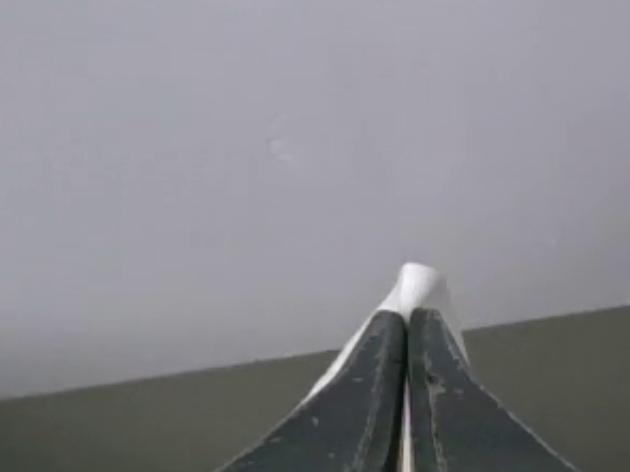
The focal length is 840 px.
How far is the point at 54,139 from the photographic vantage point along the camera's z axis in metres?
0.44

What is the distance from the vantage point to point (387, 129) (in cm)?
38.9

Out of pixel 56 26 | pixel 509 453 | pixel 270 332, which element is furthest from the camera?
pixel 270 332

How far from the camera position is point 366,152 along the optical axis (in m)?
0.40

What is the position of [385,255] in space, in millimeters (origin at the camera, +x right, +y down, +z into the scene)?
(40, 10, 460)

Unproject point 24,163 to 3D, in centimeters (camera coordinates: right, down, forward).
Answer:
(-14.8, -3.8, 45.5)

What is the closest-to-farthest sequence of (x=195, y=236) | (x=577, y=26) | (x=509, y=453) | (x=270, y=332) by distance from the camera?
(x=509, y=453) < (x=577, y=26) < (x=195, y=236) < (x=270, y=332)

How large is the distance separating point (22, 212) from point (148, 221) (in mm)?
72

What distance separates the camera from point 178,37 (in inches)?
14.57

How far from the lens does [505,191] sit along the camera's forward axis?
1.330 ft

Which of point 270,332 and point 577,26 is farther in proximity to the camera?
point 270,332

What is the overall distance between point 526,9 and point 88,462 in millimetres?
435

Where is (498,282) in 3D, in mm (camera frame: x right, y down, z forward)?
(103, 26, 462)

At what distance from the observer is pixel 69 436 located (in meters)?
0.62

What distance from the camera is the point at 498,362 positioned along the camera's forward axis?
0.48 meters

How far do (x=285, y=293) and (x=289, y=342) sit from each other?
0.177 ft

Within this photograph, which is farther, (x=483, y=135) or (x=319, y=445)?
(x=483, y=135)

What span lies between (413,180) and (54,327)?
0.29m

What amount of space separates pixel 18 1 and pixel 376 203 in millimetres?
187

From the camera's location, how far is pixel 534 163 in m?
0.39

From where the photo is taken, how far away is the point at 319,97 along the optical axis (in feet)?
1.25

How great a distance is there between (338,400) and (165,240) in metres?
0.39

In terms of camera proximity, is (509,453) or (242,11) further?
(242,11)
